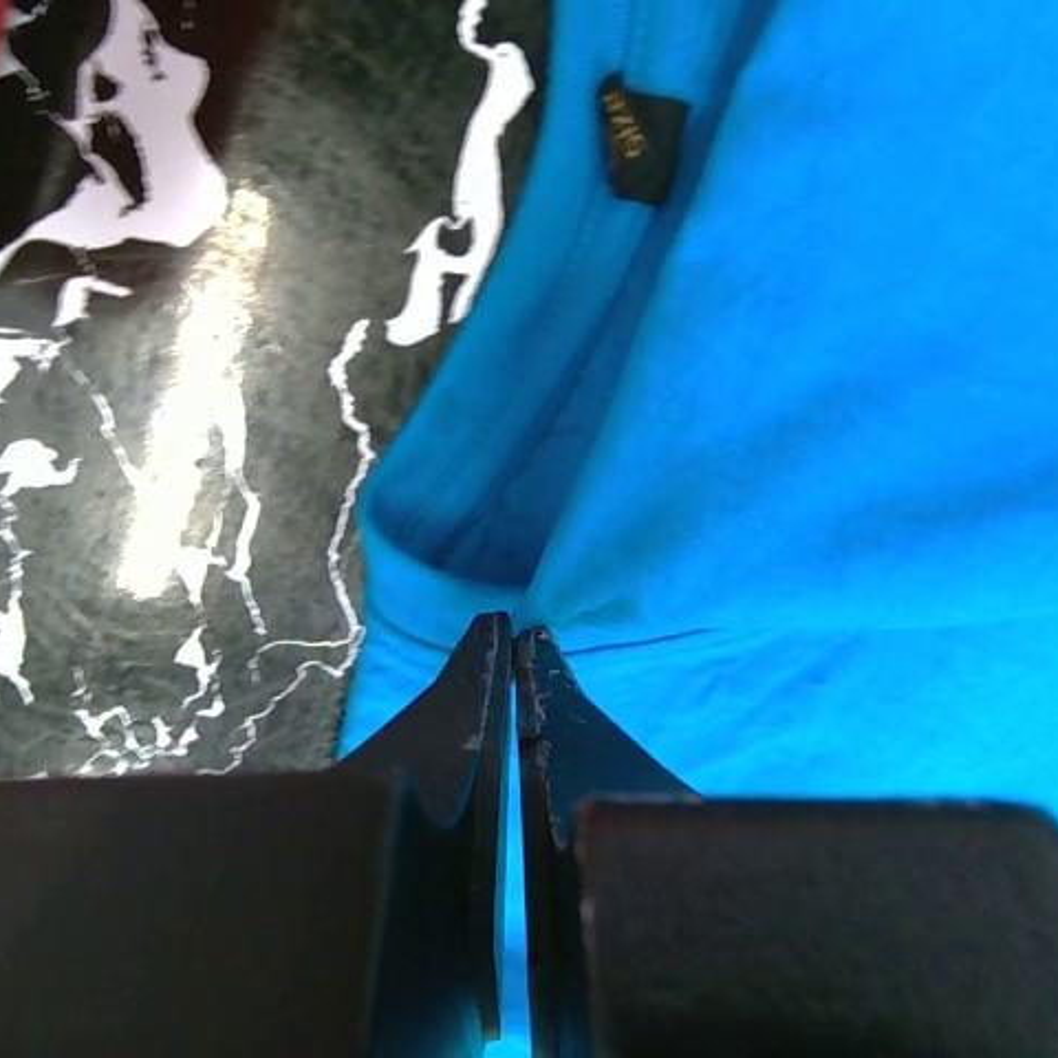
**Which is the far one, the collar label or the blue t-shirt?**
The blue t-shirt, by depth.

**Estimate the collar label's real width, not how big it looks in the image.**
Probably around 13 millimeters.

